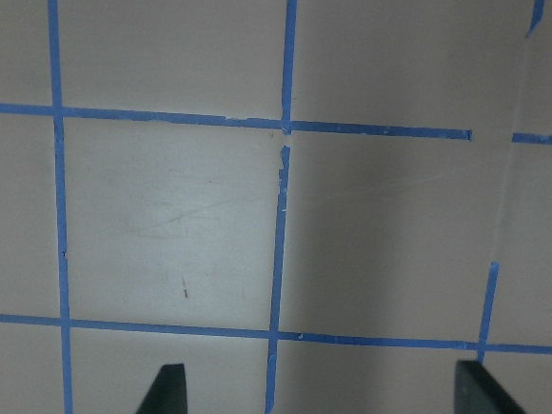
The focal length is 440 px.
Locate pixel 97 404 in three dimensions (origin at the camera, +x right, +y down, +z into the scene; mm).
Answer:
(-214, 236, 528)

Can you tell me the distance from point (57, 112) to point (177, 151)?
0.13 m

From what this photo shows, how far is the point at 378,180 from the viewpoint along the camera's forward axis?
469mm

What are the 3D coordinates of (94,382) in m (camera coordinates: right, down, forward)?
(-0.215, 0.208, 0.523)

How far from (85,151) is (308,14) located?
271mm

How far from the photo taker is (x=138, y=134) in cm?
46.7

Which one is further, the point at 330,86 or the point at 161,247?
the point at 161,247

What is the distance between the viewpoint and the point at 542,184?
46.5 cm

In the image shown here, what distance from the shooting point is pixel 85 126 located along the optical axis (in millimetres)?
466

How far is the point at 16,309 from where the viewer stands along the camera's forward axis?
50.8 centimetres

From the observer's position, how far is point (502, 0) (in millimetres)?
432

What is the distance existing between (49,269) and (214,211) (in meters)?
0.20

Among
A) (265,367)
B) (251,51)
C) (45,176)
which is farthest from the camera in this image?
(265,367)

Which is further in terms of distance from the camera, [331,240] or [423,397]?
[423,397]

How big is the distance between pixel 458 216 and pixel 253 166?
0.23 metres

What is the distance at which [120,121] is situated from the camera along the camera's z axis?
0.46m

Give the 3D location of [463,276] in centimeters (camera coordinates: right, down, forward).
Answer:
(20.9, 7.7, 48.7)

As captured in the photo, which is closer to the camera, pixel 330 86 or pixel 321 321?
pixel 330 86

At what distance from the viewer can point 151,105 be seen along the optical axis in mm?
461

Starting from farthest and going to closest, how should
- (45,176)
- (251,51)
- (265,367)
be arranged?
(265,367) → (45,176) → (251,51)

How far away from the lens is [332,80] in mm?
451

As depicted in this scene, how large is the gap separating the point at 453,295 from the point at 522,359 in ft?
0.38

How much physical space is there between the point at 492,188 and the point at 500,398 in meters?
0.40
